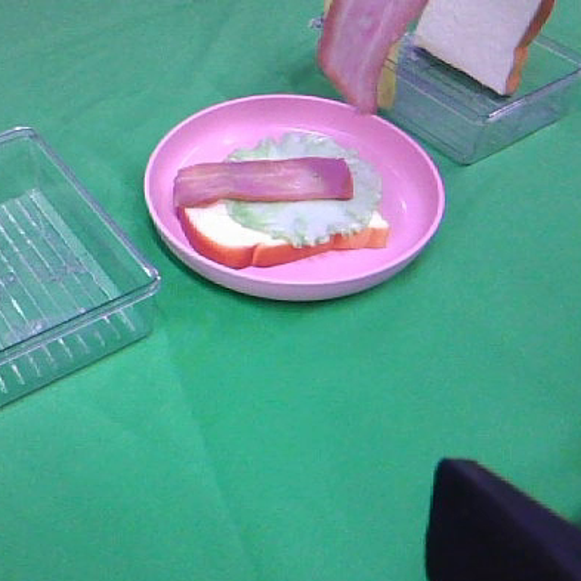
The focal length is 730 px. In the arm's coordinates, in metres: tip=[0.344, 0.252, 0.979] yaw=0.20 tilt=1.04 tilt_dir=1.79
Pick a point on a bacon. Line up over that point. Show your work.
Bacon: pixel (293, 178)
Spot straight below the gripper: below the image
Error right in the image ≈ 0.073 m
Error up in the image ≈ 0.352 m
Image right, in the arm's axes = (cos(yaw), sin(yaw)) = (cos(0.20), sin(0.20)) = (0.980, 0.199)
Image up, in the arm's axes = (-sin(yaw), cos(yaw)) = (-0.199, 0.980)
Move = error right * image right + error up * image up = 0.073 * (0.980, 0.199) + 0.352 * (-0.199, 0.980) = (0.001, 0.359) m
New position = tip + move = (0.344, 0.252) + (0.001, 0.359) = (0.345, 0.611) m
Distance to move = sqrt(0.001^2 + 0.359^2) = 0.359 m
Lined up to begin with (within 0.02 m)? 0.359 >= 0.02, so no
